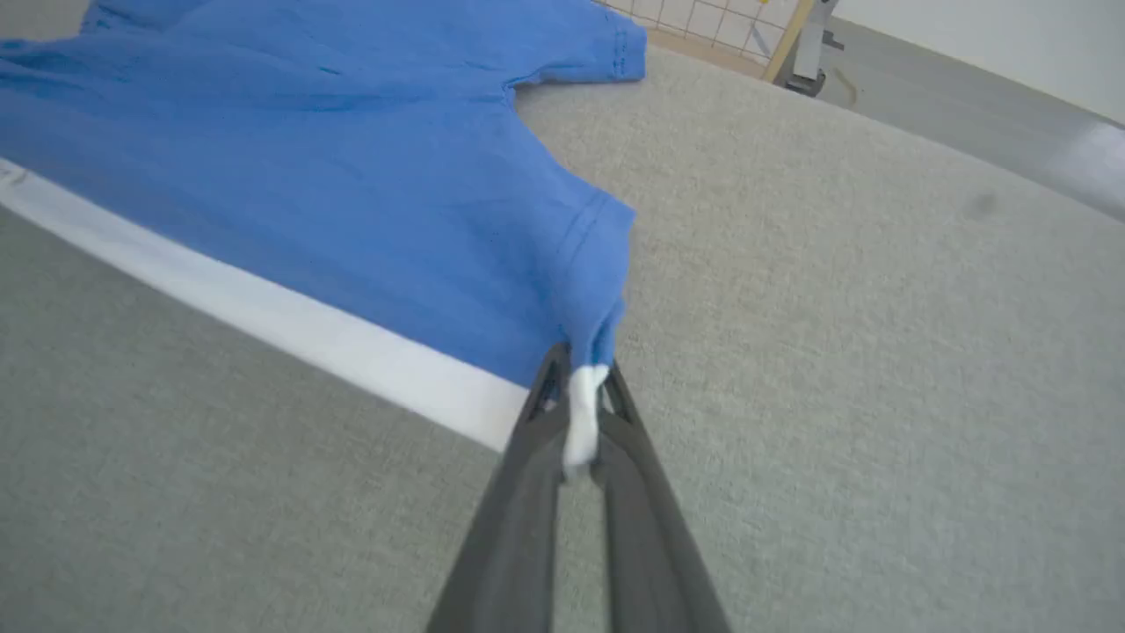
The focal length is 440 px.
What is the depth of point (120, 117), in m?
0.21
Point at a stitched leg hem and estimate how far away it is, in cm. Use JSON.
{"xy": [620, 53], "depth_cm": 26.0}
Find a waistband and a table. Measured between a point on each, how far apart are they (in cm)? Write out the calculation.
Waistband: at (308, 329), depth ≈ 18.5 cm
Table: at (835, 352), depth ≈ 19.7 cm
Offset in the image plane ≈ 23.4 cm
Depth offset = 19.7 - 18.5 = 1.2 cm
Total distance = √(offset in the image plane² + depth offset²) = √(23.4² + 1.2²) = 23.4 cm
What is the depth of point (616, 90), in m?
0.26
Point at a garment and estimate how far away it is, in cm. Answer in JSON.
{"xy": [352, 177], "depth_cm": 20.8}
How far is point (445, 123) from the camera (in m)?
0.22
